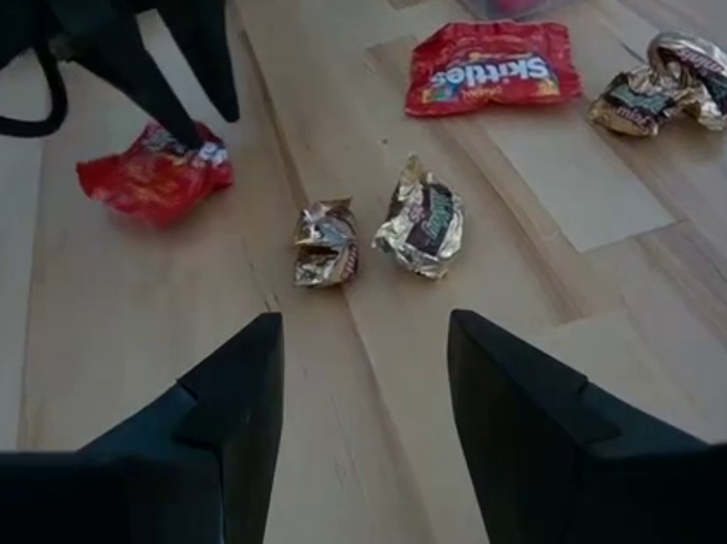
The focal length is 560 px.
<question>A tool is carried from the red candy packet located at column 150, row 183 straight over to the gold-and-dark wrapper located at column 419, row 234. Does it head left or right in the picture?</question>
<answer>right</answer>
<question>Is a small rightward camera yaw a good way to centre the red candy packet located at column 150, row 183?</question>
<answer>no</answer>
